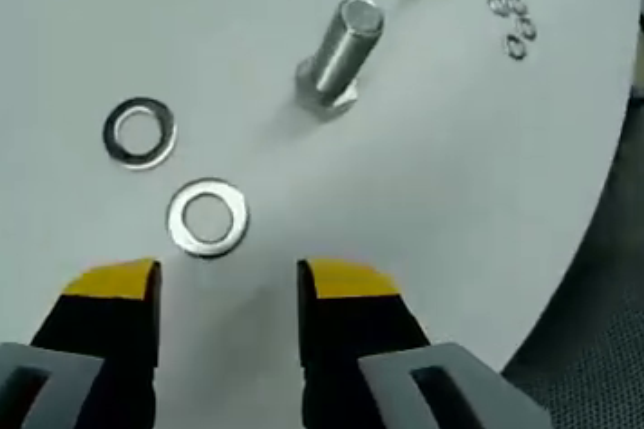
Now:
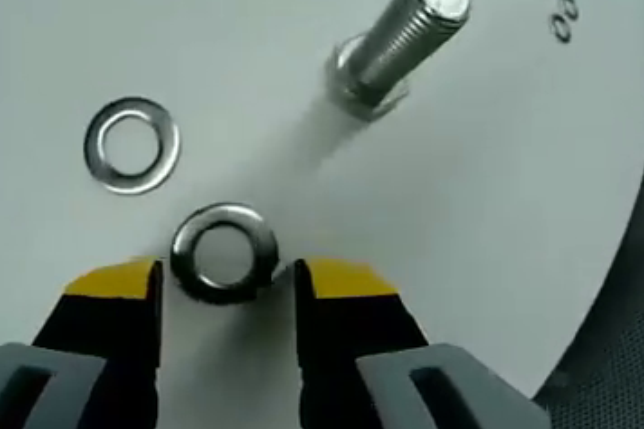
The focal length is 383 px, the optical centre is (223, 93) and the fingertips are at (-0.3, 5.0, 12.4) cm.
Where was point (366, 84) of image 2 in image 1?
[319, 89]
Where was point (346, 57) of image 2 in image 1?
[306, 68]
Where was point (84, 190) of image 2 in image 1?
[100, 169]
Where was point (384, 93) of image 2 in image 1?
[335, 96]
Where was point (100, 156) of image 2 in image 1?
[115, 141]
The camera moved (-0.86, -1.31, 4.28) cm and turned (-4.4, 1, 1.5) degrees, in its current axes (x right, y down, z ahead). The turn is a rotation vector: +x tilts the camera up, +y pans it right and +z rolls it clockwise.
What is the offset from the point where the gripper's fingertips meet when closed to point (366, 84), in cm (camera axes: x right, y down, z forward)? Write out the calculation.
In image 1: (319, 89)
Lens distortion: small
Corrected for the turn = (319, 89) rotated by (4.4, -1, -1.5) degrees = (312, 57)
Shift in x = 312 - 366 = -54 px
Pixels from centre = 312 - 223 = 89 px
Depth = (focal length * move right - pixels from centre * move ahead) / shift = (383 * (-0.86) - 89 * 4.28) / (-54) = (-329.38 - 380.92) / (-54) = -710.3 / (-54) = 13.2 cm
Right of the camera ≈ 5.1 cm
Down from the camera ≈ -0.3 cm
From the fingertips = (right, down, depth) - fingertips = (5.1, -0.3, 13.2) - (-0.3, 5.0, 12.4) = (5.4, -5.3, 0.8) cm
Between the fingers? no
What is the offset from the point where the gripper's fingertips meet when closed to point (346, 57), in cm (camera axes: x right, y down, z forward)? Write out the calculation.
In image 1: (306, 68)
Lens distortion: small
Corrected for the turn = (306, 68) rotated by (4.4, -1, -1.5) degrees = (299, 36)
Shift in x = 299 - 346 = -47 px
Pixels from centre = 299 - 223 = 76 px
Depth = (focal length * move right - pixels from centre * move ahead) / shift = (383 * (-0.86) - 76 * 4.28) / (-47) = (-329.38 - 325.28) / (-47) = -654.66 / (-47) = 13.9 cm
Right of the camera ≈ 4.6 cm
Down from the camera ≈ -1.4 cm
From the fingertips = (right, down, depth) - fingertips = (4.6, -1.4, 13.9) - (-0.3, 5.0, 12.4) = (4.9, -6.4, 1.5) cm
Between the fingers? no
